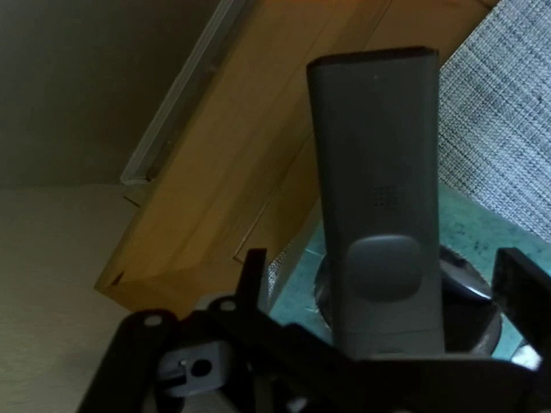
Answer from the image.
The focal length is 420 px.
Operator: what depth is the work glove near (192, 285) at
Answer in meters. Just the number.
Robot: no work glove visible
Operator: How far back from the lens is pixel (121, 171), in meters? Just the number.
Robot: 0.896
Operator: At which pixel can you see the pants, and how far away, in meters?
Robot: pants not visible
Operator: How far would I have to move to get from the black remote near (379, 189) to pixel (361, 271) in a straight line, in meters? Just the number.
Robot: 0.034
Operator: How far back from the lens is pixel (324, 68), in meters? Just the number.
Robot: 0.161
